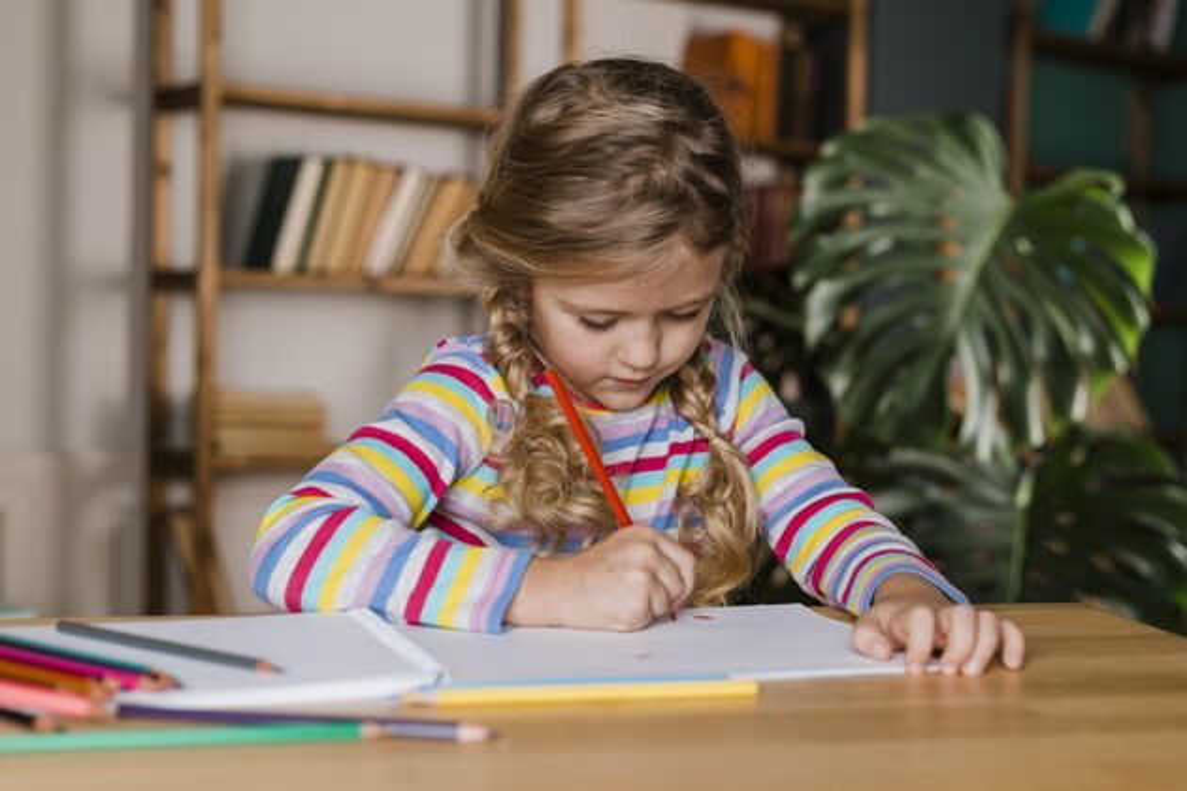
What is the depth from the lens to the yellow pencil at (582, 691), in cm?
75.4
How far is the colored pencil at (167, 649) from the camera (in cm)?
81.6
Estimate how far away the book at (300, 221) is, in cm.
307.2
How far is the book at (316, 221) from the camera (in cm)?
308.6
